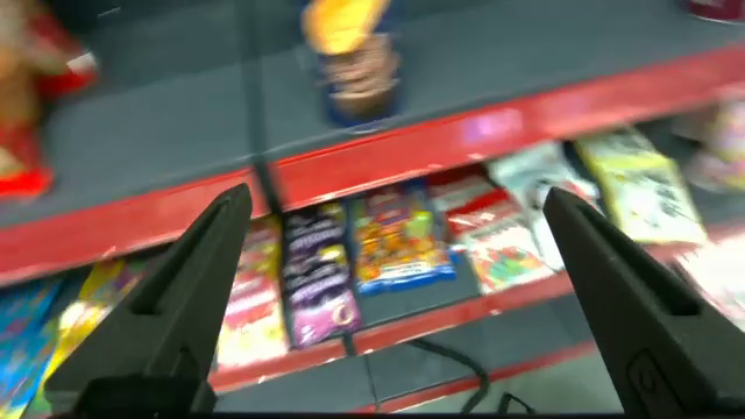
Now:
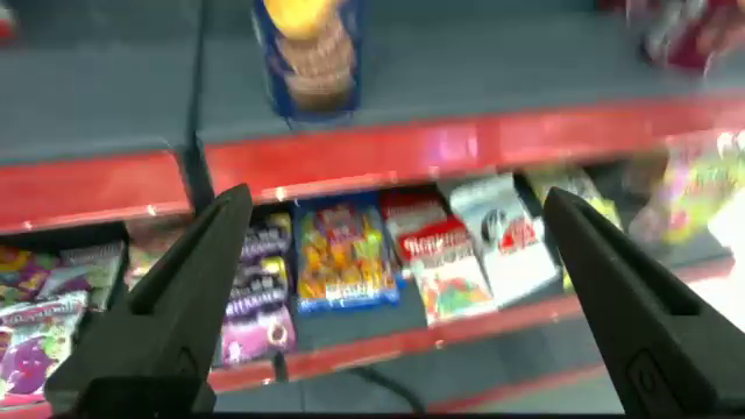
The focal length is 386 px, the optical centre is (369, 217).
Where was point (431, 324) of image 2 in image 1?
[486, 293]
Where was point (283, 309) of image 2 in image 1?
[346, 291]
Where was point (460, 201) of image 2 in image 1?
[505, 173]
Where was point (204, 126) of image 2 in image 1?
[269, 143]
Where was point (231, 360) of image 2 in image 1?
[304, 341]
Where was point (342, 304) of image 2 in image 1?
[399, 282]
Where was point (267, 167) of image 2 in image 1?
[327, 171]
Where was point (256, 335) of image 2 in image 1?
[323, 317]
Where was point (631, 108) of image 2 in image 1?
[673, 67]
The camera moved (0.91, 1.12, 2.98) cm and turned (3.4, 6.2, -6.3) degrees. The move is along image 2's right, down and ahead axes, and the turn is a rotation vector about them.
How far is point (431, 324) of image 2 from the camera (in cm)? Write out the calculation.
Same point in image 1: (486, 293)
Lens distortion: small
Corrected for the turn = (486, 293) rotated by (-3.4, -6.2, 6.3) degrees = (433, 325)
Parallax in x = 433 − 431 = 2 px, too small to triangulate
Estimated depth ≈ 61.8 cm
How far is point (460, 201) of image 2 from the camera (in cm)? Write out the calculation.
Same point in image 1: (505, 173)
Lens distortion: small
Corrected for the turn = (505, 173) rotated by (-3.4, -6.2, 6.3) degrees = (462, 209)
Parallax in y = 209 − 201 = 8 px, too small to triangulate
Estimated depth ≈ 70.2 cm
